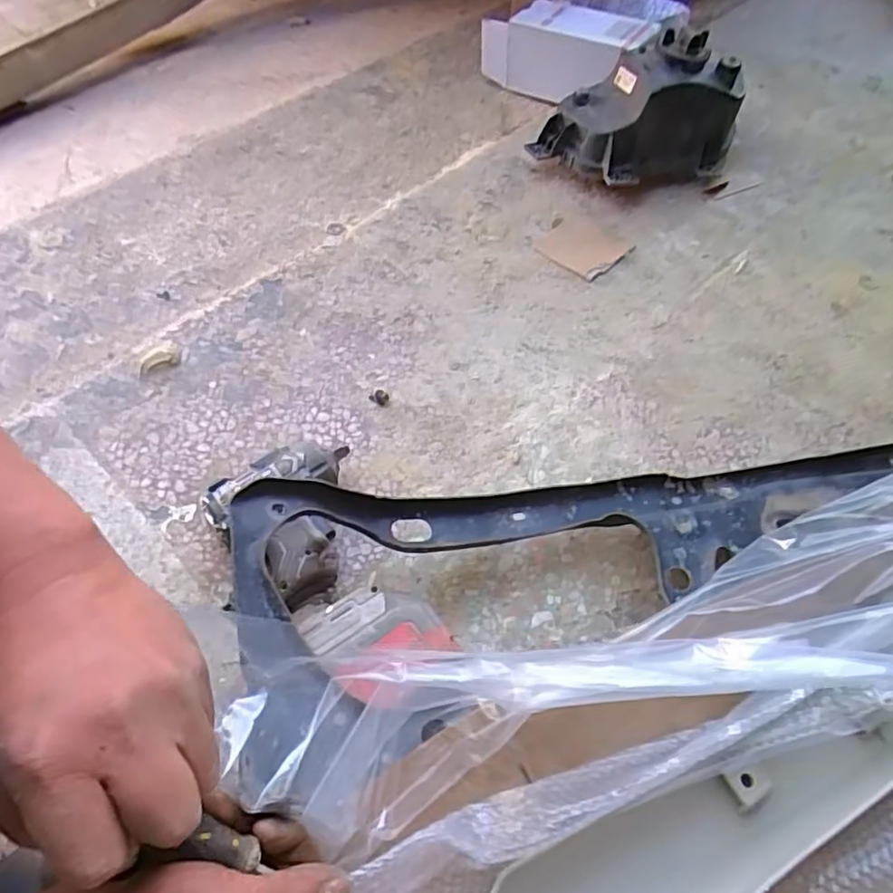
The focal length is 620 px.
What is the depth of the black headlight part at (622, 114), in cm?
83.5
